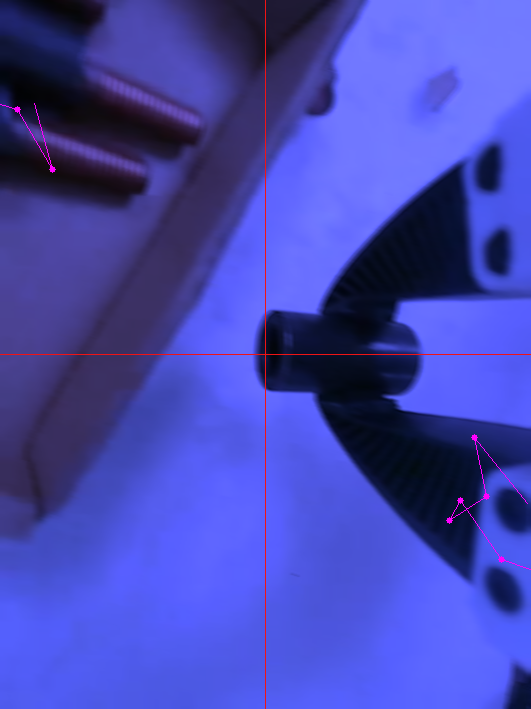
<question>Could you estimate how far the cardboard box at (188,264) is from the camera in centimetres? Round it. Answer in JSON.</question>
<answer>{"result_cm": 11}</answer>
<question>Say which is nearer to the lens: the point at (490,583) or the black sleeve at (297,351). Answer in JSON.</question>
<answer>{"result": "point at (490,583)"}</answer>
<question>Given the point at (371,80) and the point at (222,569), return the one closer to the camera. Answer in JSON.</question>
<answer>{"result": "point at (222,569)"}</answer>
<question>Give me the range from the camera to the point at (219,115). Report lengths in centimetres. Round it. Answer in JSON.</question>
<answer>{"result_cm": 15}</answer>
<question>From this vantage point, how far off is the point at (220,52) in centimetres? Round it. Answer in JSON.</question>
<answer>{"result_cm": 15}</answer>
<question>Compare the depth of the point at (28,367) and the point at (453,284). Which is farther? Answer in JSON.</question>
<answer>{"result": "point at (28,367)"}</answer>
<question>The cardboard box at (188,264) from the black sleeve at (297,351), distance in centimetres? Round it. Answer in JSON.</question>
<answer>{"result_cm": 3}</answer>
